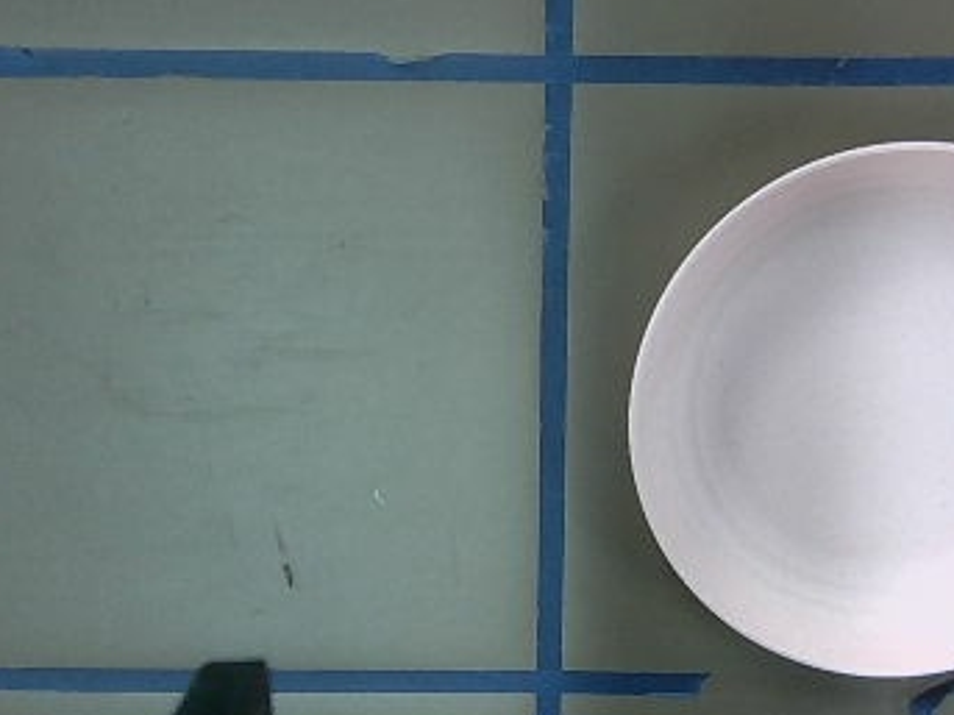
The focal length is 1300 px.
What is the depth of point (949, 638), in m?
0.49
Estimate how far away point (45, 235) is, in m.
0.47
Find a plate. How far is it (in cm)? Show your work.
Pixel: (908, 385)
Endpoints: (903, 143), (903, 674)
Size in the image = 674 - 143 = 531 px
Actual size: about 19.7 cm
Distance from the camera = focal length * actual size / size in the image = 1300 * 19.7 / 531 = 48.2 cm
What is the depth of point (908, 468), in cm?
49.4
